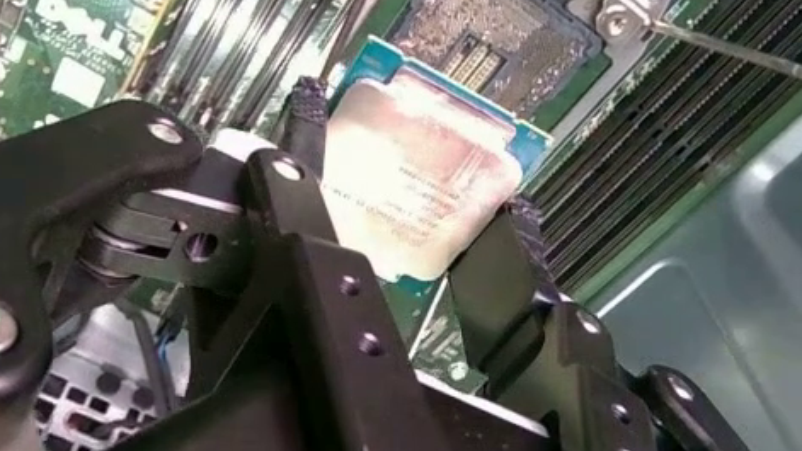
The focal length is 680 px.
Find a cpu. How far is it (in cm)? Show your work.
Pixel: (441, 184)
Endpoints: (327, 126), (489, 220)
Span in the image = sqrt((489 - 327)^2 + (220 - 126)^2) = 187 px
True span ≈ 4.2 cm
Depth = focal length * true span / span in the image = 680 * 4.2 / 187 = 15.3 cm
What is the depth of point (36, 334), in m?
0.06
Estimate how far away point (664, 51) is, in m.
0.19
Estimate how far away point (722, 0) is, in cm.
18.2
